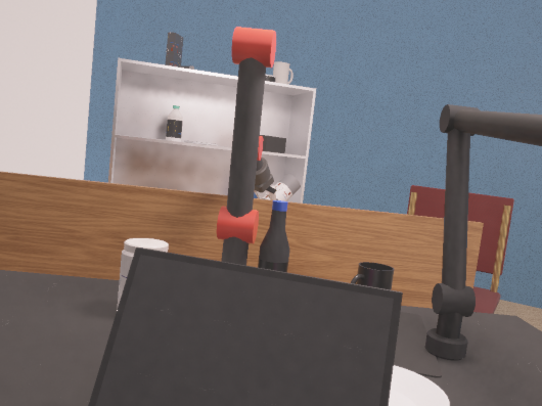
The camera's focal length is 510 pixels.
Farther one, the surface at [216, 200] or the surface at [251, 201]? My answer is the surface at [216, 200].
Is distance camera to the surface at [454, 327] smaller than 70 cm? no
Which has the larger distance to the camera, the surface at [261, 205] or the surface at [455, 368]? the surface at [261, 205]
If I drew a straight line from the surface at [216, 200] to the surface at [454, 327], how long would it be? ~73.6 cm
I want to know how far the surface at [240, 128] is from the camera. Close to 94.6 cm.
